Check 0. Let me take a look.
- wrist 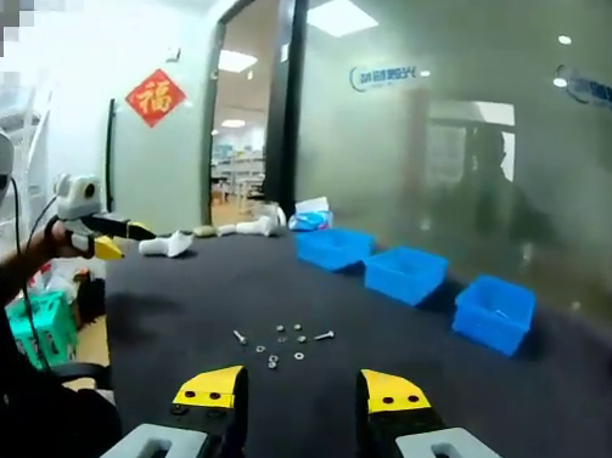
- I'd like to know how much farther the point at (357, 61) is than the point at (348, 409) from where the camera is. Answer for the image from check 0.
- Approximately 0.541 m.
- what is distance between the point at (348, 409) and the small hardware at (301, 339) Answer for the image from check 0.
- Approximately 0.116 m.
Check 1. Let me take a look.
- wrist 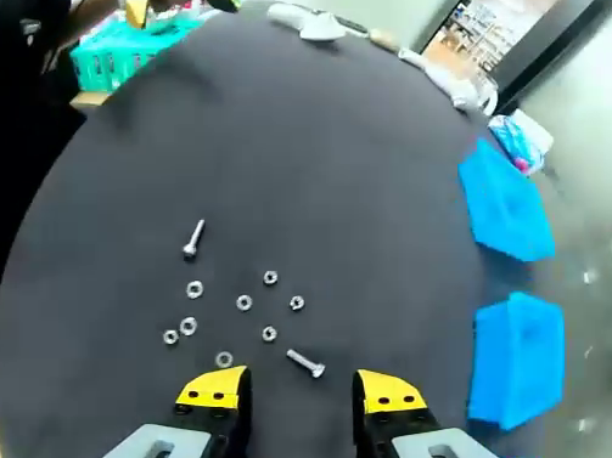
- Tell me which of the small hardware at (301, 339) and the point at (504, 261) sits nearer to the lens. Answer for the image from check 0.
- The small hardware at (301, 339).
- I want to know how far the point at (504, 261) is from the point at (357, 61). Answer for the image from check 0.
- Approximately 0.747 m.
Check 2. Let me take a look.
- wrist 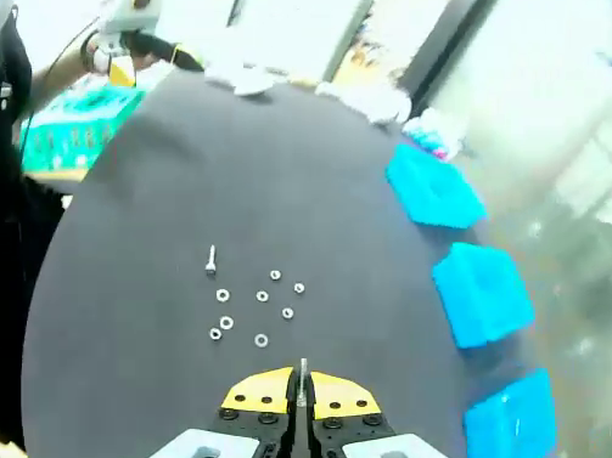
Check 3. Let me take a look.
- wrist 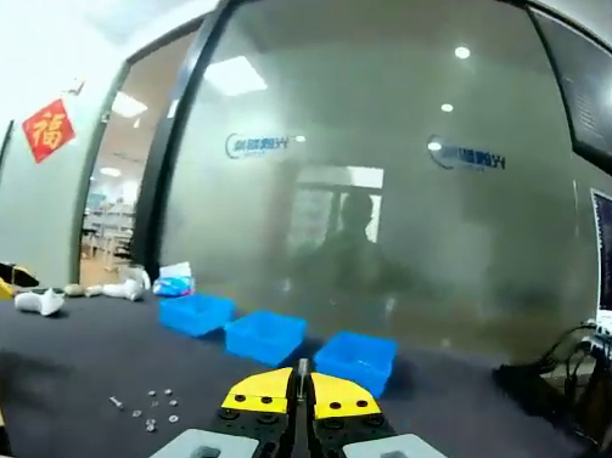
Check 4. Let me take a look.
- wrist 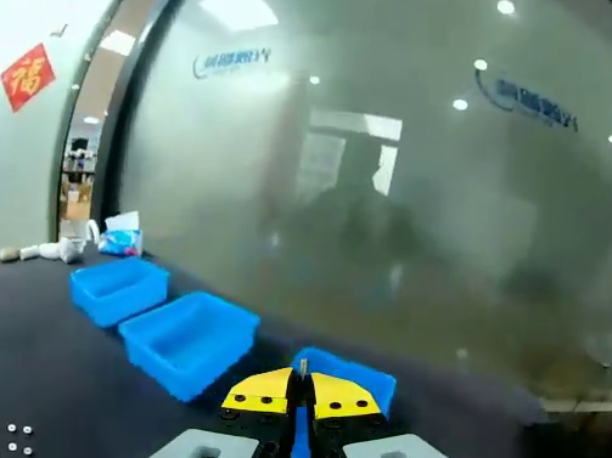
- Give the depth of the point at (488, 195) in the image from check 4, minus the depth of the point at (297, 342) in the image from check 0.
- 0.050 m.
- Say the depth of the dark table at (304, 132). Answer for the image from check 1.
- Approximately 0.226 m.
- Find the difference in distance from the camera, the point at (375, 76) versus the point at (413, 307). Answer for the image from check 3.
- Approximately 0.102 m.
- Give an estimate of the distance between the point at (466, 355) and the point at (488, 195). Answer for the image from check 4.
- Approximately 0.283 m.
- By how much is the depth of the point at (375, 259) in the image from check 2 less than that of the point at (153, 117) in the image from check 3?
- 0.897 m.
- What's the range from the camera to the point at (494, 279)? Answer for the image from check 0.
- Approximately 0.377 m.
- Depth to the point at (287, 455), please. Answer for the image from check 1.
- Approximately 0.114 m.
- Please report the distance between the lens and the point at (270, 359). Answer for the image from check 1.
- Approximately 0.141 m.
